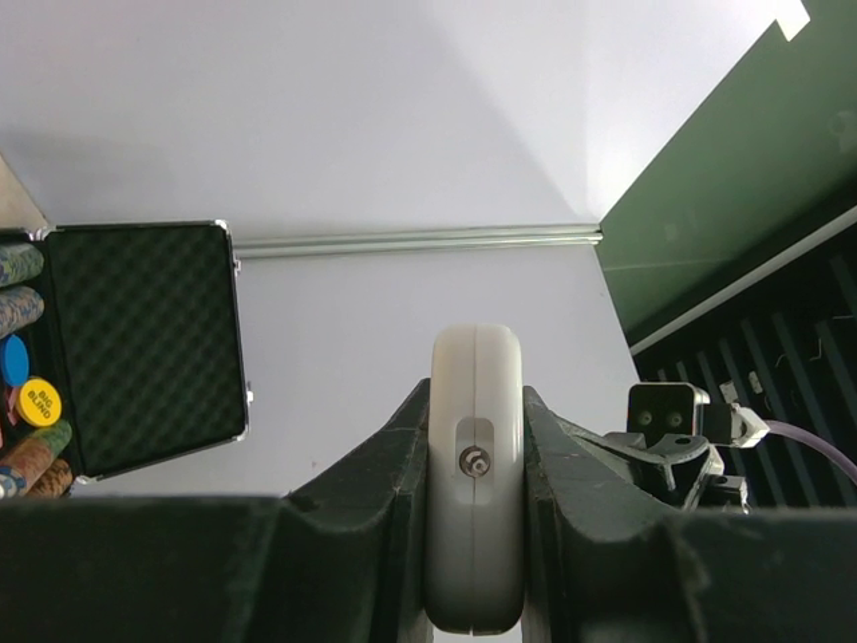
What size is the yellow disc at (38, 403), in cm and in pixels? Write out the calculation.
Physical size ≈ 5.1 cm
Edges: (38, 378), (38, 426)
Size in pixels = 426 − 378 = 48 px
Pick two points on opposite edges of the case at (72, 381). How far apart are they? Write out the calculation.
Physical size ≈ 28.9 cm
Edges: (66, 226), (76, 478)
Size in pixels = √((76 − 66)² + (478 − 226)²) = 252 px
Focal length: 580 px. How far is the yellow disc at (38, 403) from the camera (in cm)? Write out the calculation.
Depth = focal length × physical size / size in pixels = 580 × 5.1 / 48 = 61.6 cm
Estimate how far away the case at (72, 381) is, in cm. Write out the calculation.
Depth = focal length × physical size / size in pixels = 580 × 28.9 / 252 = 66.5 cm
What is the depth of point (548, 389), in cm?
106.3
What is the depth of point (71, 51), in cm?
58.5
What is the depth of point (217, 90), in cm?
67.7
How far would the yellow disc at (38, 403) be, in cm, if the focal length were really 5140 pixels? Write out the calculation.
Depth = focal length × physical size / size in pixels = 5140 × 5.1 / 48 = 546.1 cm
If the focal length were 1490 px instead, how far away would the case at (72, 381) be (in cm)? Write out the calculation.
Depth = focal length × physical size / size in pixels = 1490 × 28.9 / 252 = 170.9 cm
